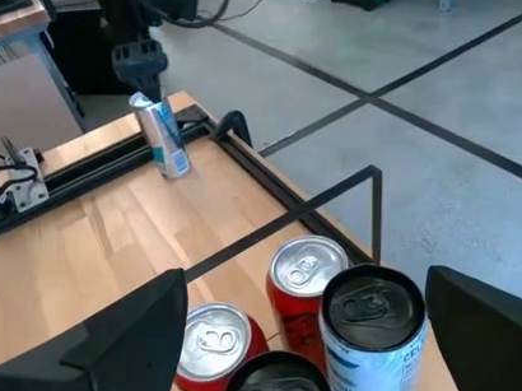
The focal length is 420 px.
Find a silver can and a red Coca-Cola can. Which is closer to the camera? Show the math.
Silver can: at (154, 113), depth ≈ 59.0 cm
Red Coca-Cola can: at (224, 338), depth ≈ 26.2 cm
Compare the depths: 26.2 < 59.0
Closer to the camera: red Coca-Cola can
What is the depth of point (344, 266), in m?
0.286
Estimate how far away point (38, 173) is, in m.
0.705
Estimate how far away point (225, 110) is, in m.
2.408
